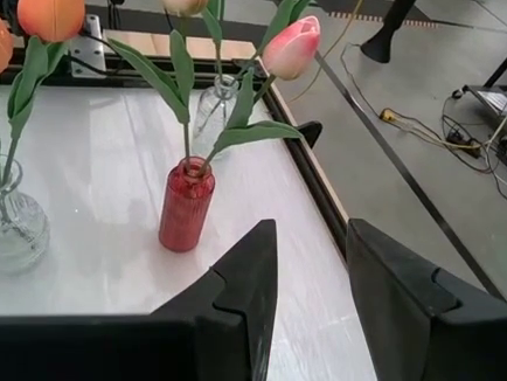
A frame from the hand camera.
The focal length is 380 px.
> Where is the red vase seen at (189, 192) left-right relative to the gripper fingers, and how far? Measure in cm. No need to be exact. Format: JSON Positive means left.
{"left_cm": 10}
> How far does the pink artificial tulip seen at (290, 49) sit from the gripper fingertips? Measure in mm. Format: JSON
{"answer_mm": 167}
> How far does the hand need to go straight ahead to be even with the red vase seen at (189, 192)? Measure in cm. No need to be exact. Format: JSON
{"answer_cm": 27}
